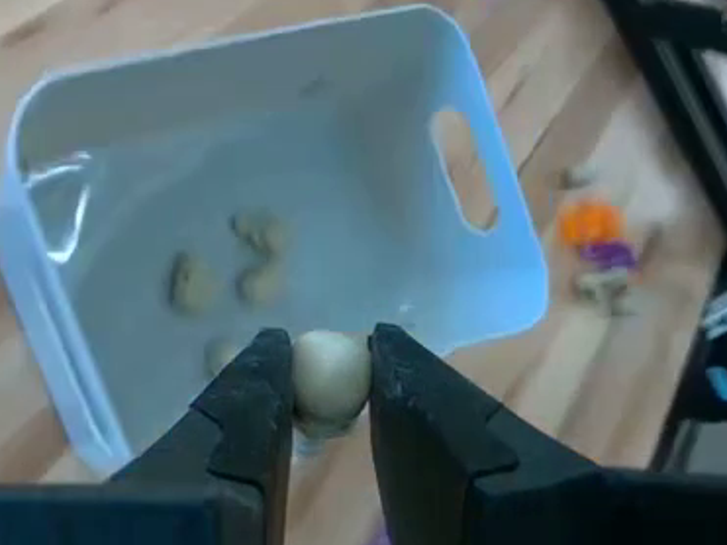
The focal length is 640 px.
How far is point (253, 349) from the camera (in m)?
0.09
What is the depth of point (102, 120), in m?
0.23
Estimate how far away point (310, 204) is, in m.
0.31
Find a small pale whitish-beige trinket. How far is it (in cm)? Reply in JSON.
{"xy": [324, 373], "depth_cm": 9.8}
